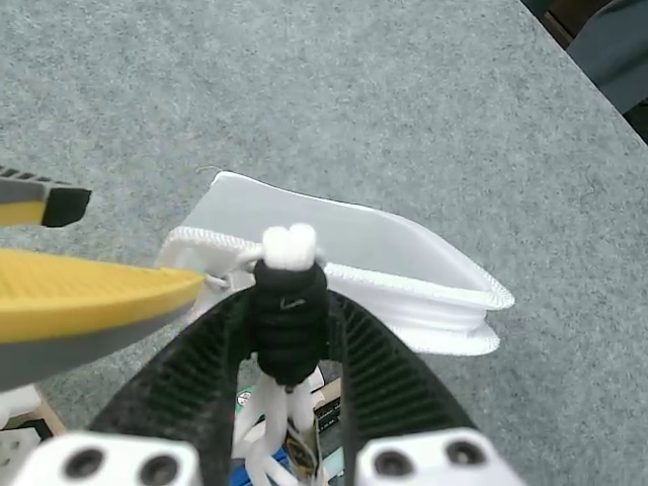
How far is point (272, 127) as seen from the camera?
0.356 m

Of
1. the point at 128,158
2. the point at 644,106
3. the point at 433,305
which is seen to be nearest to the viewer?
the point at 433,305

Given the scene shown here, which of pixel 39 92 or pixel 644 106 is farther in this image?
pixel 644 106

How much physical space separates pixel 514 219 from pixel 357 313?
0.949 ft

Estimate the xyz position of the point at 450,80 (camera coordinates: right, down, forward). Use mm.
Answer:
(111, -133, 389)

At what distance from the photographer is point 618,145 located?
39.4 centimetres

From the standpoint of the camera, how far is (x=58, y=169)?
1.067 feet

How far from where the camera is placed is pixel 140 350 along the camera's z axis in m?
0.301

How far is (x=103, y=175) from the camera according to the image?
1.078ft

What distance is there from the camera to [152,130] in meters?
0.342

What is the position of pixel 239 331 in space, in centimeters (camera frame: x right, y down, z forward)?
(-1.9, 2.2, 10.8)

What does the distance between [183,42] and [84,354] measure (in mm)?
331

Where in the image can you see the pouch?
(344,242)

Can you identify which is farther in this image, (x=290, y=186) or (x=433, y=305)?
(x=290, y=186)

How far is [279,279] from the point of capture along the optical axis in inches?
4.42

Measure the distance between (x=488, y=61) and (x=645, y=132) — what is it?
1067 mm

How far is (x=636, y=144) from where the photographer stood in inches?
15.64

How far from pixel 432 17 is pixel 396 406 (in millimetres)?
397
